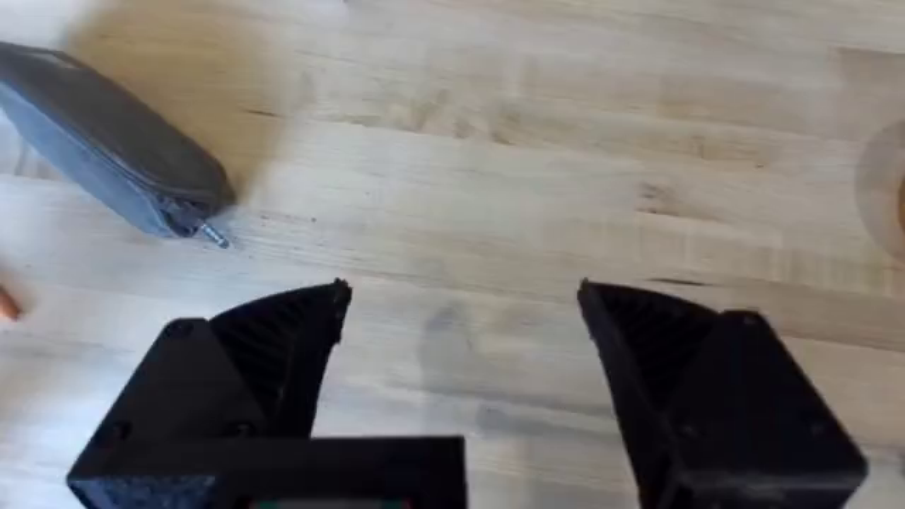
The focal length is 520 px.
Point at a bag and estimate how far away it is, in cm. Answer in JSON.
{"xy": [115, 142], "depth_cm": 38.8}
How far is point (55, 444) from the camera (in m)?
0.439
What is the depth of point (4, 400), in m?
0.445
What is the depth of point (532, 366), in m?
0.438
